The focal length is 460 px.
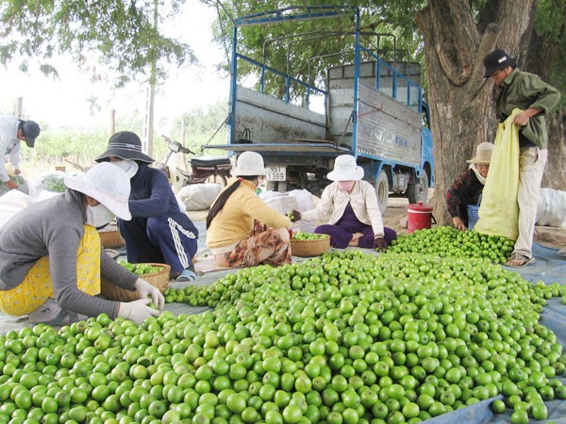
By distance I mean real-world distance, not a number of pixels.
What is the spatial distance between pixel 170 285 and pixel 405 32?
611 centimetres

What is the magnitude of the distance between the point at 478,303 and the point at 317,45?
8666 millimetres

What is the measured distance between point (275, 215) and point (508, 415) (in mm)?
2629

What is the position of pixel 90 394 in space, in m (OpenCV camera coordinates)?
(-0.81, 0.76, 1.93)

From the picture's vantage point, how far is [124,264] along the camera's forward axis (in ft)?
11.9

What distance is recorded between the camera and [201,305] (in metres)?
3.44

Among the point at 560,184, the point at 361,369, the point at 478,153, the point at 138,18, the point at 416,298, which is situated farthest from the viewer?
the point at 560,184

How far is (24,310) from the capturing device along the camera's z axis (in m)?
2.90

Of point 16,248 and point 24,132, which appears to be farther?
point 24,132

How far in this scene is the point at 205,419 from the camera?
1.67 m

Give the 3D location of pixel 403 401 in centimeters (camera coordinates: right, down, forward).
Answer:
(50, 79, 192)

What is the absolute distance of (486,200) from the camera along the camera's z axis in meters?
5.15

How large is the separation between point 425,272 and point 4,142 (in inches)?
218

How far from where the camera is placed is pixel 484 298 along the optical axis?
291 centimetres

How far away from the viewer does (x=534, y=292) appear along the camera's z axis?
358 cm

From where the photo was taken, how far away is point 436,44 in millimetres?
6457

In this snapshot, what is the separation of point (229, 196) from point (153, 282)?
1.26 metres

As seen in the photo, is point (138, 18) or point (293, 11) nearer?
point (138, 18)

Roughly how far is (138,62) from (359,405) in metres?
7.07

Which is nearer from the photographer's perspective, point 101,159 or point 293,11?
point 101,159

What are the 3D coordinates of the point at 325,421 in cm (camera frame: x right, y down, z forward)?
(17, 83, 183)

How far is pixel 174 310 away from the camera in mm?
3377

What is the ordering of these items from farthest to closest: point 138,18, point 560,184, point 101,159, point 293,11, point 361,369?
point 560,184 > point 293,11 > point 138,18 > point 101,159 > point 361,369
